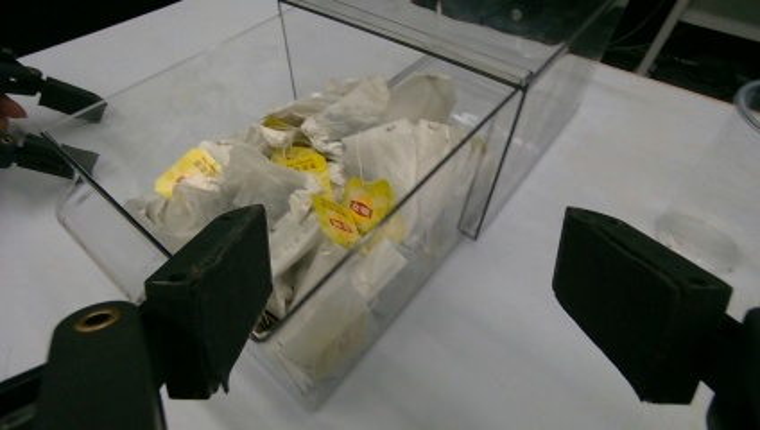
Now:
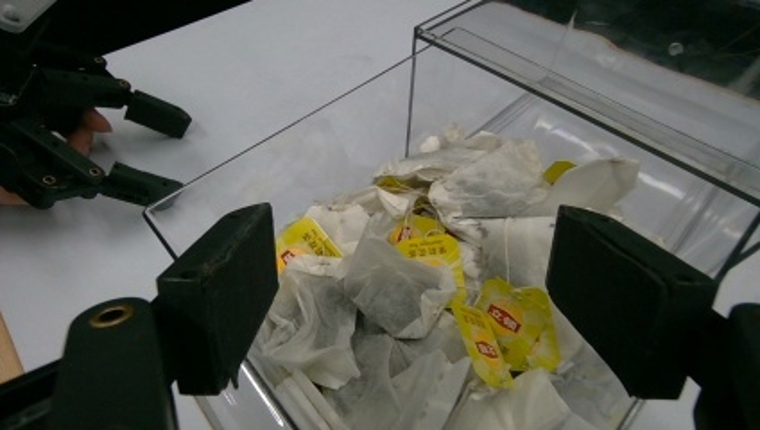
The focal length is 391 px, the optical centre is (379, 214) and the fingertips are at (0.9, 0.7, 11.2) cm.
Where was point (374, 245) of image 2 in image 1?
[243, 151]
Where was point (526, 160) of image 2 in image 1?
[377, 92]
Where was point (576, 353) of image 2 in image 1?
[415, 224]
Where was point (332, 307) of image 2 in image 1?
[219, 211]
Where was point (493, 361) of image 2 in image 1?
[346, 232]
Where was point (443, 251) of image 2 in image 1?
[313, 167]
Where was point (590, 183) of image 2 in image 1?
[418, 98]
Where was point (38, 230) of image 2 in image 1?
out of view
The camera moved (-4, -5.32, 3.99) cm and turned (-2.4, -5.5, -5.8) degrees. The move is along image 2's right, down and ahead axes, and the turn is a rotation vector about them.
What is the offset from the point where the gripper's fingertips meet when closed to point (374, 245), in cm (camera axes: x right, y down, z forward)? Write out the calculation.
Match in image 1: (243, 151)
Lens distortion: small
With the camera's turn undone = (243, 151) rotated by (2.4, 5.5, 5.8) degrees = (291, 125)
Shift in y = 125 − 245 = -120 px
Pixels from centre = 125 − 214 = -89 px
Depth = (focal length × move down − pixels from centre × move ahead) ÷ shift = (391 × (-5.32) − (-89) × 3.99) ÷ (-120) = (-2080.12 − (-355.11)) ÷ (-120) = -1725.01 ÷ (-120) = 14.4 cm
Right of the camera = (x − centre x) × depth ÷ focal length = (374 − 379) × 14.4 ÷ 391 = -0.2 cm
Down from the camera = (y − centre y) × depth ÷ focal length = (245 − 214) × 14.4 ÷ 391 = 1.1 cm
Offset = (right, down, depth) − fingertips = (-0.2, 1.1, 14.4) − (0.9, 0.7, 11.2) = (-1.1, 0.4, 3.2) cm
If I closed now, would that point be between the fingertips? no
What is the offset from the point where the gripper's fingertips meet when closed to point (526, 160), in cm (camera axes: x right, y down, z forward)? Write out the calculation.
Match in image 1: (377, 92)
Lens distortion: small
With the camera's turn undone = (377, 92) rotated by (2.4, 5.5, 5.8) degrees = (428, 75)
Shift in x = 428 − 526 = -98 px
Pixels from centre = 428 − 379 = 49 px
Depth = (focal length × move right − pixels from centre × move ahead) ÷ shift = (391 × (-4) − 49 × 3.99) ÷ (-98) = (-1564 − 195.51) ÷ (-98) = -1759.51 ÷ (-98) = 18.0 cm
Right of the camera = (x − centre x) × depth ÷ focal length = (526 − 379) × 18.0 ÷ 391 = 6.8 cm
Down from the camera = (y − centre y) × depth ÷ focal length = (160 − 214) × 18.0 ÷ 391 = -2.5 cm
Offset = (right, down, depth) − fingertips = (6.8, -2.5, 18.0) − (0.9, 0.7, 11.2) = (5.9, -3.2, 6.8) cm
If I closed now, would that point be between the fingertips? no
